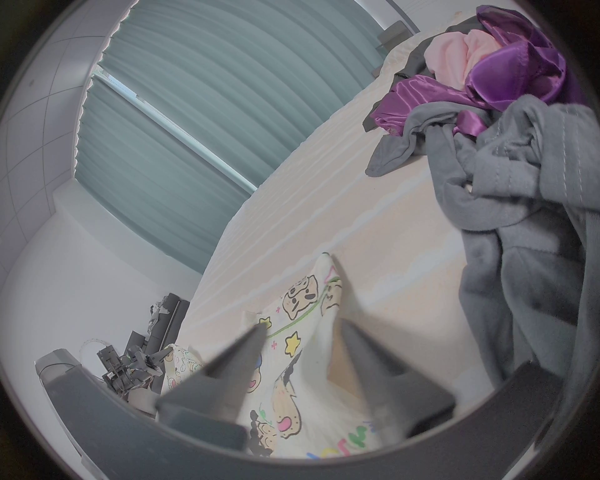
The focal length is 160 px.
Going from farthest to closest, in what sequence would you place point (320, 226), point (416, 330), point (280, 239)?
point (280, 239) > point (320, 226) > point (416, 330)

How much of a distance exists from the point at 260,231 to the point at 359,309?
32.3 cm

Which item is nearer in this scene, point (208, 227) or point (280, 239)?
point (280, 239)

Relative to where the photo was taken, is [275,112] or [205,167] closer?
[275,112]

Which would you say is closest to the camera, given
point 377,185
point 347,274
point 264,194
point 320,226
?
point 347,274

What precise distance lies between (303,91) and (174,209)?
163.5cm

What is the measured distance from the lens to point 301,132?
3.570 ft

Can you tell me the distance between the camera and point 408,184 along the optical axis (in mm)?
127

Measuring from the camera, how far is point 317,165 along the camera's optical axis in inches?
14.28

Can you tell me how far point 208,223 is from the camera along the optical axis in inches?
63.03

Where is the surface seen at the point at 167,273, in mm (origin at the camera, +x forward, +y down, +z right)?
(1697, 433, -1713)

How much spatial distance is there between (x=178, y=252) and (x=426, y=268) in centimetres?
242.7

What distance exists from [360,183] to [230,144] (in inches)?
51.71

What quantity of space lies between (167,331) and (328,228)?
84.96 inches

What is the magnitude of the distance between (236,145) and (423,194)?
1.377 meters

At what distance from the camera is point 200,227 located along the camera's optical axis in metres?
1.635

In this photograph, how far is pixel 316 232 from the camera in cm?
20.1

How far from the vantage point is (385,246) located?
11.6cm

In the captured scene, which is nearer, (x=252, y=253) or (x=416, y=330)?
(x=416, y=330)

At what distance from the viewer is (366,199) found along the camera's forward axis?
16.3cm

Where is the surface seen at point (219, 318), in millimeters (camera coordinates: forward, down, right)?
(280, 156, -159)

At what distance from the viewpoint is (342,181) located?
224 millimetres

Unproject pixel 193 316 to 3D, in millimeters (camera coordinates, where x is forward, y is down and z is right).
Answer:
(466, 266, -368)
